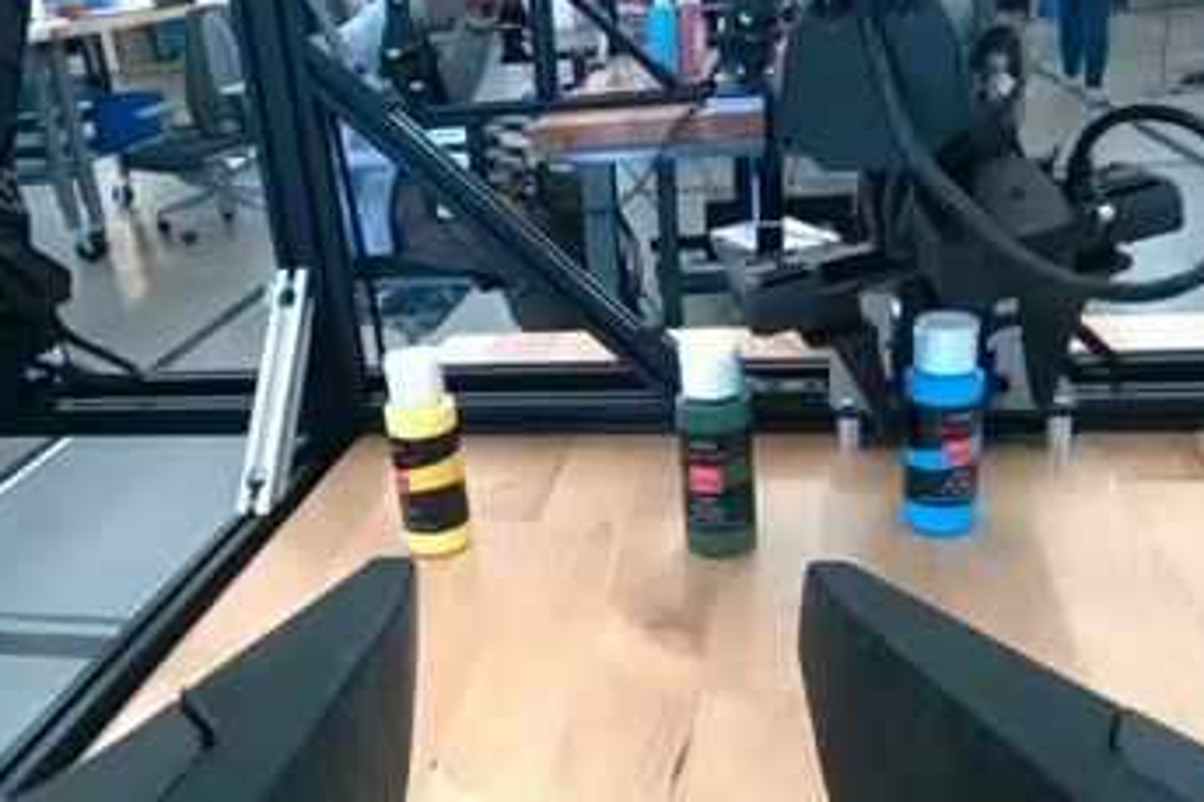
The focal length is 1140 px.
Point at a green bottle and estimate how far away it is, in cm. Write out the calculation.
Pixel: (712, 408)
Opposite edges: (710, 340), (720, 553)
Apparent size = sqrt((720 - 710)**2 + (553 - 340)**2) = 213 px
True size ~ 9.9 cm
Distance from the camera = focal length * true size / apparent size = 1140 * 9.9 / 213 = 53.0 cm
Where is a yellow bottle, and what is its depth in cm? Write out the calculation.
Pixel: (425, 411)
Opposite edges: (412, 347), (438, 556)
Apparent size = sqrt((438 - 412)**2 + (556 - 347)**2) = 211 px
True size ~ 10.3 cm
Distance from the camera = focal length * true size / apparent size = 1140 * 10.3 / 211 = 55.6 cm
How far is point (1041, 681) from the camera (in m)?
0.079
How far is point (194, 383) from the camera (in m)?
0.771
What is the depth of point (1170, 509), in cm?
52.3
